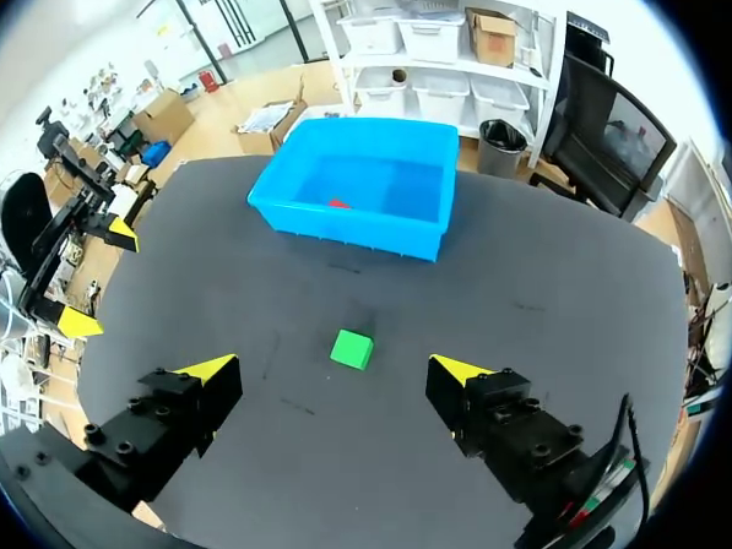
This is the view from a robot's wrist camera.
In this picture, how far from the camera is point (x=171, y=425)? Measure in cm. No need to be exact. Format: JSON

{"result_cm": 4}

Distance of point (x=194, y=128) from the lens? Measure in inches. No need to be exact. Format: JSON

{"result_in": 81}

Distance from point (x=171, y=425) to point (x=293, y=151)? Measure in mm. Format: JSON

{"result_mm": 357}

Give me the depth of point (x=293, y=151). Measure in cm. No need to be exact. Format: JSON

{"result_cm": 33}

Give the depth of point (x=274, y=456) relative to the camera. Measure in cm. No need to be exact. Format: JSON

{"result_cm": 21}

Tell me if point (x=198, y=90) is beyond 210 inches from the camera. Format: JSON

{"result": false}

